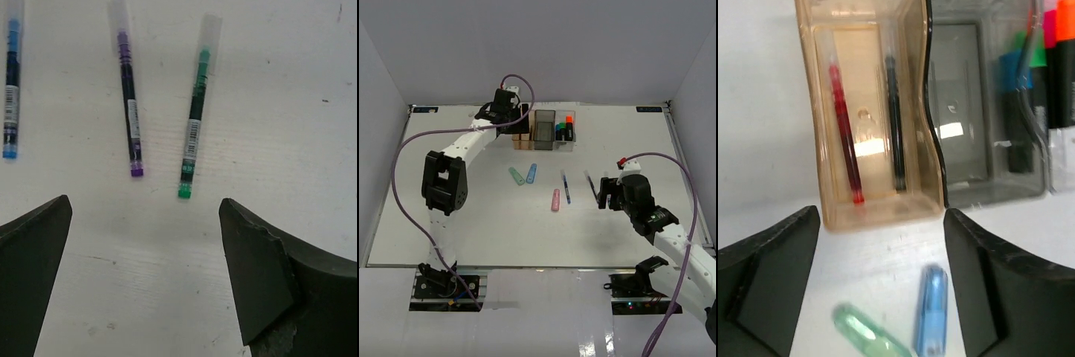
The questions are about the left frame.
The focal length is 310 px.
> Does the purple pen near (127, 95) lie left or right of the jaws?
Left
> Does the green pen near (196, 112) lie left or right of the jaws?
Right
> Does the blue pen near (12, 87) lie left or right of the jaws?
Left
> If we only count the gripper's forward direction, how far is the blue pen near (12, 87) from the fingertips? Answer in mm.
Approx. 124 mm
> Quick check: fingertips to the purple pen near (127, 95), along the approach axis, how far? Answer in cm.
Approx. 11.2 cm
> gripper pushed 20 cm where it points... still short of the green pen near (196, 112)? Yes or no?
No
